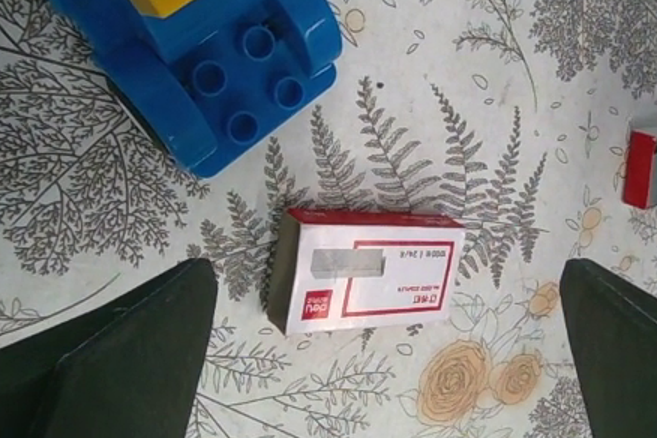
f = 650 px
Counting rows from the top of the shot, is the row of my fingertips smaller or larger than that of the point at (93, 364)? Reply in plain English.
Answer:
The row number is smaller for the fingertips.
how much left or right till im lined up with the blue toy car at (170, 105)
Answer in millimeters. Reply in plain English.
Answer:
Centering the tool tip on the blue toy car at (170, 105) calls for a sideways translation of 52 millimeters to the left.
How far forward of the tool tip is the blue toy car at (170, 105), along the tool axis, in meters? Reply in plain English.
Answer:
Counting only the direction the gripper points, the blue toy car at (170, 105) is ahead of the jaw tips by 0.030 meters.
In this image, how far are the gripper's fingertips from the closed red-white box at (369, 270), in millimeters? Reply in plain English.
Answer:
The closed red-white box at (369, 270) sits 69 millimeters from the gripper's fingertips.
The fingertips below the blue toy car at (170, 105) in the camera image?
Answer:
Yes.
